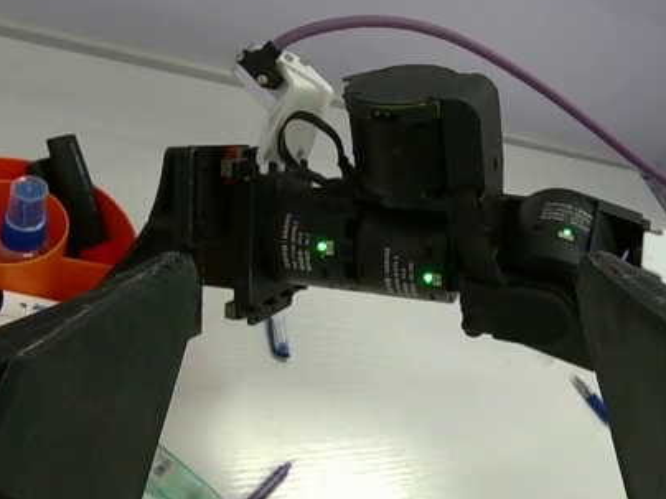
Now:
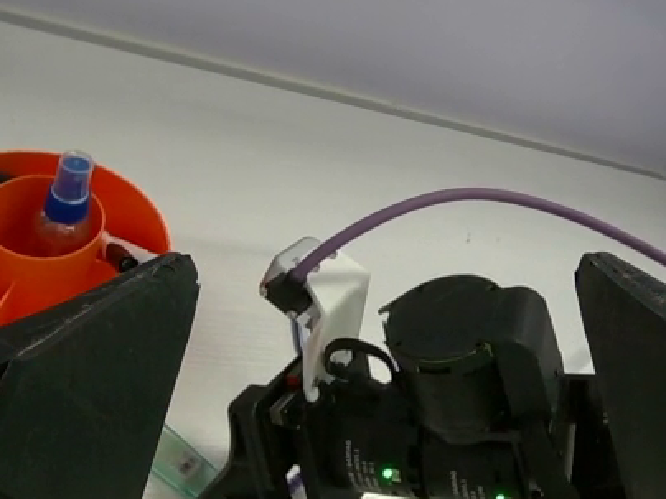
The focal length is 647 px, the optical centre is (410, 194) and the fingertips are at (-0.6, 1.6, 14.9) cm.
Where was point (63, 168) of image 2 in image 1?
[15, 196]
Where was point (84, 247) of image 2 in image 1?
[51, 251]
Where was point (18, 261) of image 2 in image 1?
out of view
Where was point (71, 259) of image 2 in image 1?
[39, 262]
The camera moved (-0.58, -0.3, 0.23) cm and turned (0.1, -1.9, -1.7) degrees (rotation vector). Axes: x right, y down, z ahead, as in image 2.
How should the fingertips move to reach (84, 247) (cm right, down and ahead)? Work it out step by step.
In image 1: (51, 251)
Lens distortion: small
Corrected for the turn = (51, 251) rotated by (-0.1, 1.9, 1.7) degrees = (77, 241)
Disparity in x = 77 - 84 = -7 px, too small to triangulate
Estimated depth ≈ 35.1 cm
Right of the camera = (x - centre x) * depth / focal length = (84 - 410) * 35.1 / 647 = -17.7 cm
Down from the camera = (y - centre y) * depth / focal length = (247 - 194) * 35.1 / 647 = 2.9 cm
Offset = (right, down, depth) - fingertips = (-17.7, 2.9, 35.1) - (-0.6, 1.6, 14.9) = (-17.1, 1.3, 20.2) cm
Would closing now pinch that exact spot? no
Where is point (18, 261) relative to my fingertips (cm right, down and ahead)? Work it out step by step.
In image 1: out of view, so can't triangulate
Estimated depth ≈ 33.2 cm
Right of the camera ≈ -20.3 cm
Down from the camera ≈ 3.5 cm
Offset = (right, down, depth) - fingertips = (-20.3, 3.5, 33.2) - (-0.6, 1.6, 14.9) = (-19.7, 1.9, 18.3) cm
Would closing now pinch that exact spot? no
